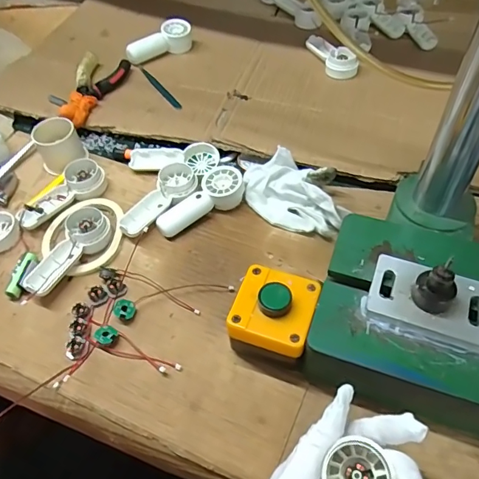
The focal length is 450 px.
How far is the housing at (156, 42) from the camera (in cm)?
71.2
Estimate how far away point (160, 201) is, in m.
0.519
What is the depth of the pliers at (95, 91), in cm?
64.7
